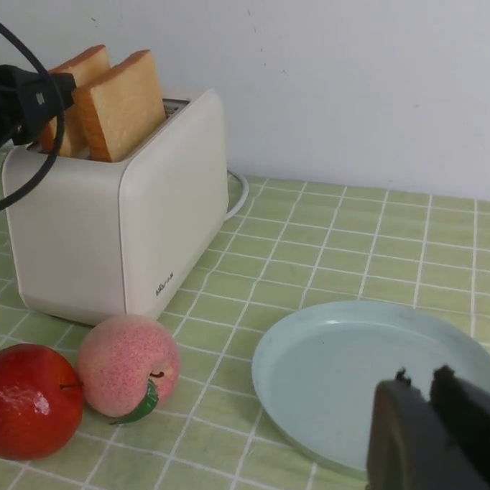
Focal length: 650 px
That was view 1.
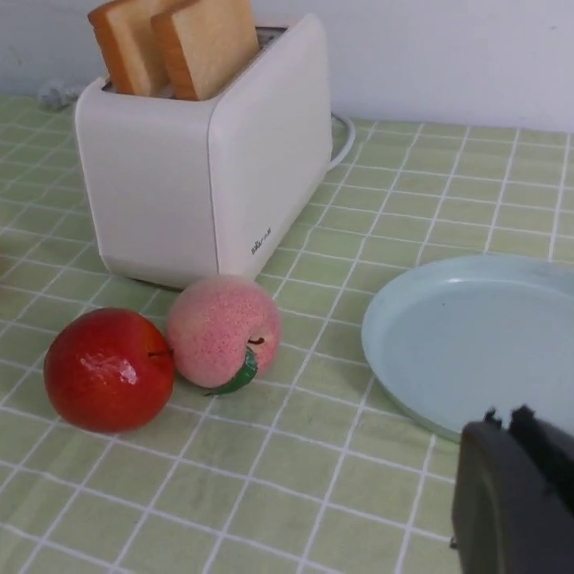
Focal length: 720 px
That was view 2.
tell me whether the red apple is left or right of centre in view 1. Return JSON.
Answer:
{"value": "left"}
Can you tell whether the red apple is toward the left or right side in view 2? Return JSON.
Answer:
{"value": "left"}
